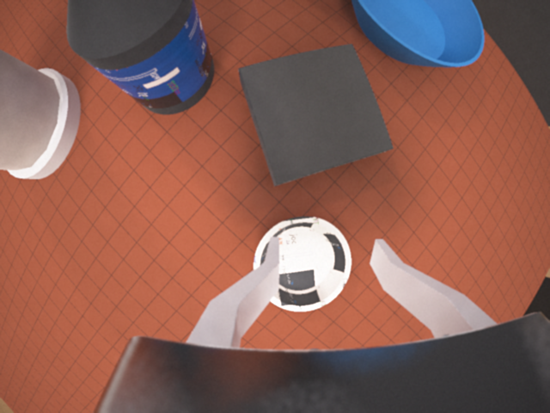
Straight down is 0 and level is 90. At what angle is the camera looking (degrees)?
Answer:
4
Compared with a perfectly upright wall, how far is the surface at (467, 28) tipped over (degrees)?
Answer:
23
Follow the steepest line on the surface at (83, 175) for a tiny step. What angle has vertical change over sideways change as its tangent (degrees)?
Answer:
0
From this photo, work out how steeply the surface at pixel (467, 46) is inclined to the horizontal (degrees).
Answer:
67
